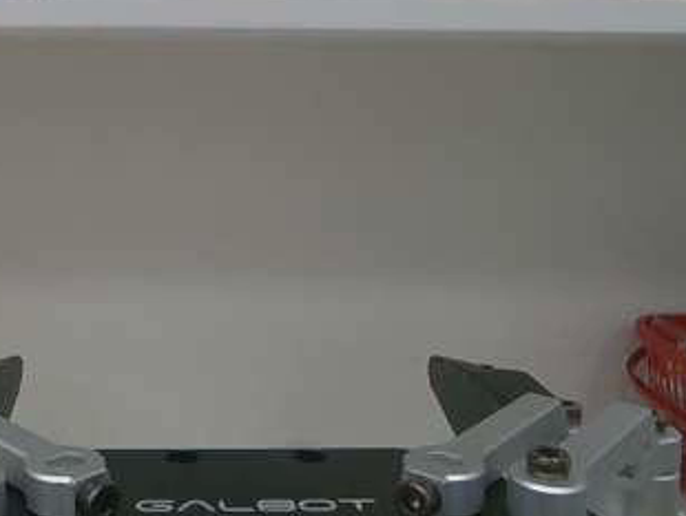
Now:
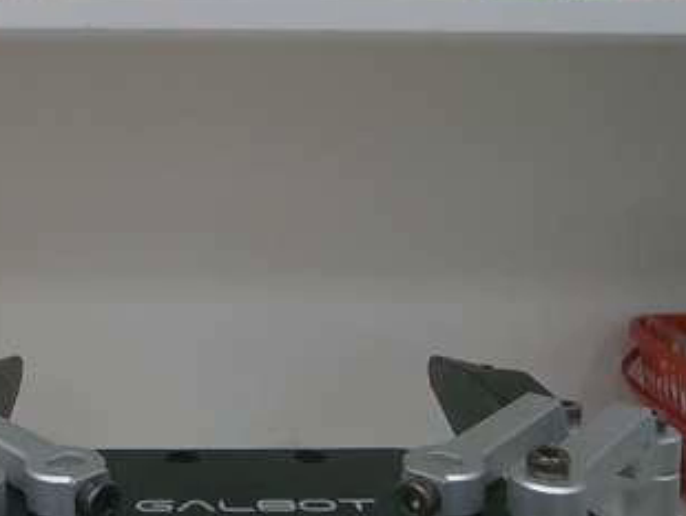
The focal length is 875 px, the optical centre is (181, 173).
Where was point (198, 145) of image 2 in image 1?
[203, 144]
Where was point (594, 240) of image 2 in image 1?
[599, 239]
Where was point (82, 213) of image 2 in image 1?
[88, 212]
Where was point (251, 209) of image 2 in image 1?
[256, 208]
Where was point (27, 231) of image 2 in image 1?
[33, 230]
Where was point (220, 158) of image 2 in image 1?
[225, 157]
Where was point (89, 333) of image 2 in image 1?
[94, 331]
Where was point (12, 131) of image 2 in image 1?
[17, 130]
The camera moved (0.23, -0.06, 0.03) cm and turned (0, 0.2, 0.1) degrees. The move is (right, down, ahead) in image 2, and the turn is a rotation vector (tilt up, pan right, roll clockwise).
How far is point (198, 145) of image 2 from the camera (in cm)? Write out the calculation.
Match in image 1: (203, 144)
Lens distortion: small
With the camera's turn undone = (203, 144) rotated by (0, -0.2, -0.1) degrees = (200, 144)
Shift in x = 200 - 198 = 2 px, too small to triangulate
Estimated depth: about 67.3 cm
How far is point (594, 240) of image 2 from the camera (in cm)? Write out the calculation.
Match in image 1: (599, 239)
Lens distortion: small
With the camera's turn undone = (599, 239) rotated by (0, -0.2, -0.1) degrees = (595, 238)
Shift in y = 238 - 240 = -2 px, too small to triangulate
Estimated depth: about 68.9 cm
